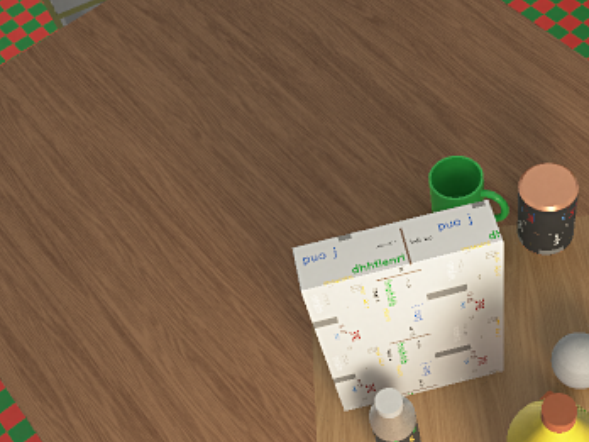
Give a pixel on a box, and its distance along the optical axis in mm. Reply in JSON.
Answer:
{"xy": [408, 302], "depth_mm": 956}

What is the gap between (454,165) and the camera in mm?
1230

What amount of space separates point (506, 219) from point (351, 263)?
417 mm

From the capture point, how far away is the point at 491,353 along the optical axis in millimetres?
1086

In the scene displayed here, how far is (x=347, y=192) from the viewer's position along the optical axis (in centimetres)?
133.0

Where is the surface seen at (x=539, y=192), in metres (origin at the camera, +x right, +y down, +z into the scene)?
(0.302, -0.036, 1.138)

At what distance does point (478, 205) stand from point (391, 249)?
0.098m

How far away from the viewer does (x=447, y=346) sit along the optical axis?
105.2 cm

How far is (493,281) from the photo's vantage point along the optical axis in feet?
3.125

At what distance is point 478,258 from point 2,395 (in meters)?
1.615

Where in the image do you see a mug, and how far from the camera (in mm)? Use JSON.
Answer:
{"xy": [457, 183], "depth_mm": 1264}

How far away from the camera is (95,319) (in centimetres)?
128.9

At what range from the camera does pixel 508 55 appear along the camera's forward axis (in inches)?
55.86

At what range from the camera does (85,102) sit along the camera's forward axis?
59.95 inches

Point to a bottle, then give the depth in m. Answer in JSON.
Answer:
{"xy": [395, 427], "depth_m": 1.010}

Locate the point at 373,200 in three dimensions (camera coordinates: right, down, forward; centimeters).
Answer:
(11.1, -2.9, 131.3)
